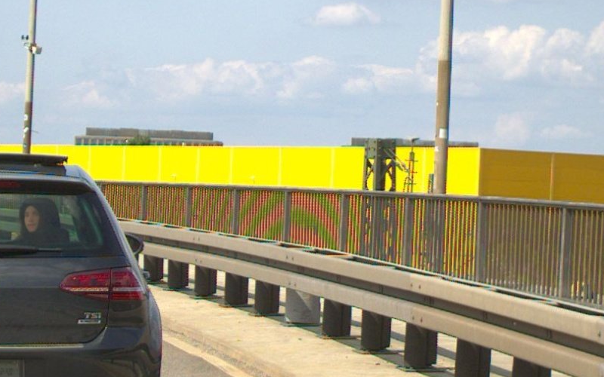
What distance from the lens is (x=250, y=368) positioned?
17558mm

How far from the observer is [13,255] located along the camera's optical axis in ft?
36.9

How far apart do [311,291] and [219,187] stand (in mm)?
16210

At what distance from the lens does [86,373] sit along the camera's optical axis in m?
11.3

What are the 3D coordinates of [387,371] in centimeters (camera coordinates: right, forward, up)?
(54, 1653, -116)

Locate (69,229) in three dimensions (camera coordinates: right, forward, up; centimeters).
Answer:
(-102, 1126, -18)

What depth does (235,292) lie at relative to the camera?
79.5ft

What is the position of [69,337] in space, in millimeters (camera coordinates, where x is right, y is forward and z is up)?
(-1016, 11250, -646)

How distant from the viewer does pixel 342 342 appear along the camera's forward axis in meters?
18.5

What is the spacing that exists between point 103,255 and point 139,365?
501 millimetres

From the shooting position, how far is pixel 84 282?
11242 millimetres

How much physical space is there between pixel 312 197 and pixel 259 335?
13.1 meters

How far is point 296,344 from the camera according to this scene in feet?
60.5

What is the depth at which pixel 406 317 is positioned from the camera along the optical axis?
58.9ft

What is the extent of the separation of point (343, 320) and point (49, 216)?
373 inches

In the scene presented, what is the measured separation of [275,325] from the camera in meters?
20.2
